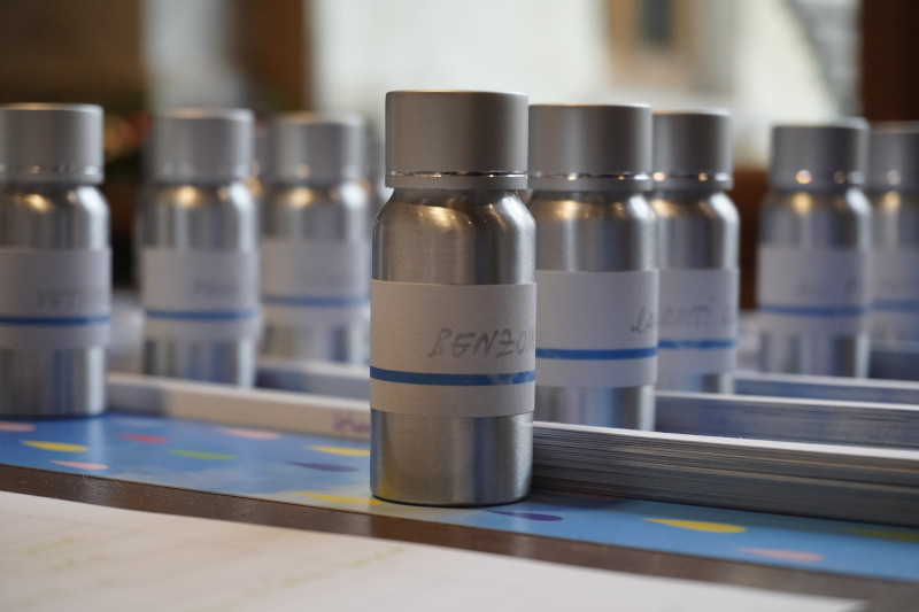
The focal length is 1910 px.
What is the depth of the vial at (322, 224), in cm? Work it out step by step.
Edge pixels: (319, 113), (312, 359)
True size ≈ 8.1 cm
Apparent size = √((319 - 312)² + (359 - 113)²) = 246 px
Distance = focal length · true size / apparent size = 1910 · 8.1 / 246 = 62.9 cm
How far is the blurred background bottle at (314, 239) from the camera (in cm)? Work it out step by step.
Edge pixels: (316, 113), (314, 359)
True size ≈ 8.1 cm
Apparent size = √((316 - 314)² + (359 - 113)²) = 246 px
Distance = focal length · true size / apparent size = 1910 · 8.1 / 246 = 62.9 cm
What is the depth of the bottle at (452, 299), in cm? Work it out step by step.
Edge pixels: (455, 91), (455, 507)
True size ≈ 9.3 cm
Apparent size = 507 - 91 = 416 px
Distance = focal length · true size / apparent size = 1910 · 9.3 / 416 = 42.7 cm
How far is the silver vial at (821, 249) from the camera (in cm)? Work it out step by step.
Edge pixels: (818, 123), (810, 374)
True size ≈ 8.2 cm
Apparent size = √((818 - 810)² + (374 - 123)²) = 251 px
Distance = focal length · true size / apparent size = 1910 · 8.2 / 251 = 62.4 cm
